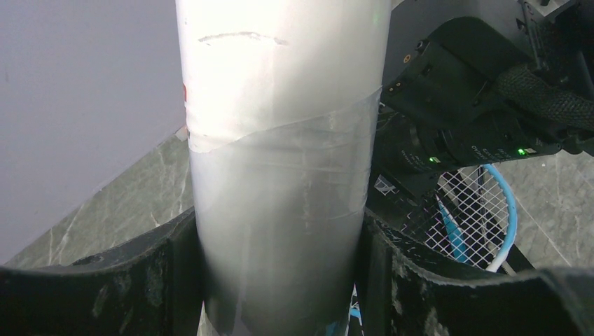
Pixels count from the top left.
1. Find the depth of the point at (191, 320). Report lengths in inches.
about 4.2 inches
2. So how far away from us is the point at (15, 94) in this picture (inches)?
about 15.3 inches
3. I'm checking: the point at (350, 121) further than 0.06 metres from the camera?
yes
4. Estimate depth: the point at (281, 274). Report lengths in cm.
about 9.3 centimetres
